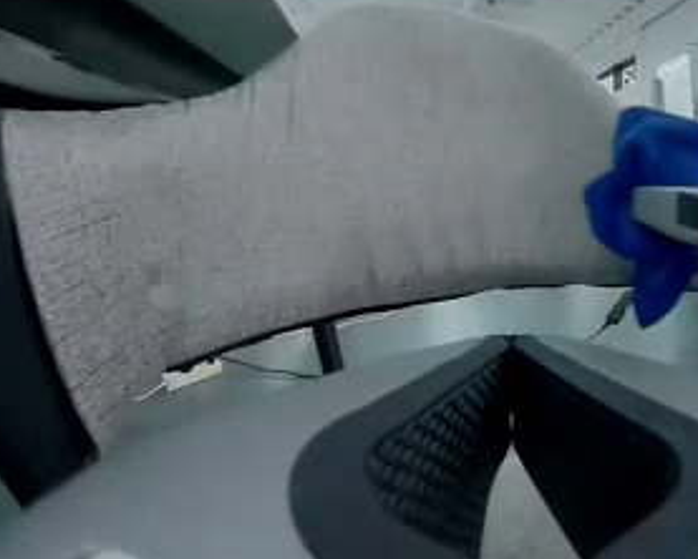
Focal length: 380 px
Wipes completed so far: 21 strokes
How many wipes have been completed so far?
21 strokes

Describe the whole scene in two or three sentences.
A large, curved piece covered in grey fabric stretches across the view, with a bunched blue cloth against its right end. Two dark, textured gripper fingers reach up from the bottom edge. Behind them are a pale floor with a white object and some cables, and light-coloured walls.

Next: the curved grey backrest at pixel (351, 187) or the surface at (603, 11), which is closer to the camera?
The curved grey backrest at pixel (351, 187).

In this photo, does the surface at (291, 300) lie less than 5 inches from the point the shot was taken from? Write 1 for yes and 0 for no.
0

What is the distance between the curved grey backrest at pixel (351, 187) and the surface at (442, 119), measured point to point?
Roughly 4.2 inches.

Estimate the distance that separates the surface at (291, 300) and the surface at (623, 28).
Roughly 185.0 inches.

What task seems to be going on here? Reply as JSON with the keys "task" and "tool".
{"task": "wiping a grey fabric-covered surface", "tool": "blue cloth"}

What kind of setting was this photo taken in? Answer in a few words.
Indoors, in a pale-walled room

